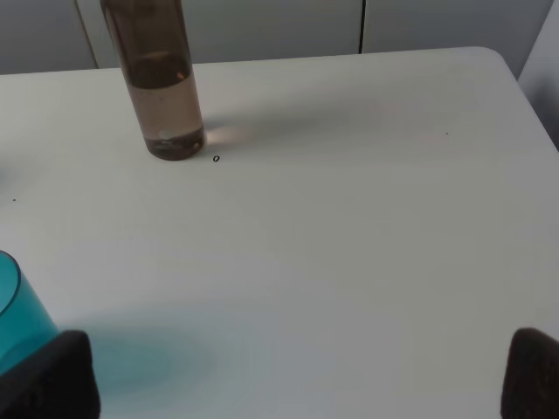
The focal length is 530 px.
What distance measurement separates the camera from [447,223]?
0.481 metres

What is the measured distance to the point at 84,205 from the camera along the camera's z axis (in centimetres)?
49.9

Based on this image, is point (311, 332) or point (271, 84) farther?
point (271, 84)

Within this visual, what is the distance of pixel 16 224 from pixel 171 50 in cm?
21.0

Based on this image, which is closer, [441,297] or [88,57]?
[441,297]

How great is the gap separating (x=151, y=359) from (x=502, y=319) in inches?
10.62

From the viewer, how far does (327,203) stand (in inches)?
19.64

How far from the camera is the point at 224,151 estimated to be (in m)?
0.550

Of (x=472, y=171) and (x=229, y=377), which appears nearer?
(x=229, y=377)

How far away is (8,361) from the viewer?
339 millimetres

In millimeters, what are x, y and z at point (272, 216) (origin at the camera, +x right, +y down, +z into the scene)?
(-9, 5, 488)

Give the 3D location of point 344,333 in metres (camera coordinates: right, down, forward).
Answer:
(0.048, 0.094, 0.408)

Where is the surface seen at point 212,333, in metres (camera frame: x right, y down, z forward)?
(-0.053, 0.095, 0.410)

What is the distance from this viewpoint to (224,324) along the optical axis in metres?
0.415

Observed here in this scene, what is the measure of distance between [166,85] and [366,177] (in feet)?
0.680

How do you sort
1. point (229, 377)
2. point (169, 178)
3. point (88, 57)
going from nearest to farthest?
point (229, 377) → point (169, 178) → point (88, 57)

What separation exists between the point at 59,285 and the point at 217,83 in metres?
0.303

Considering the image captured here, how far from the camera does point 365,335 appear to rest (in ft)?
1.336

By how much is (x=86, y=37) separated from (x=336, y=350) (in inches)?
23.83

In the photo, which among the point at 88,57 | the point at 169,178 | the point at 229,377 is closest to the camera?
the point at 229,377

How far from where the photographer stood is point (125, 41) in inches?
17.56

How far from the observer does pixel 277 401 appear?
375mm

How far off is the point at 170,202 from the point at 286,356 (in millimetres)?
190
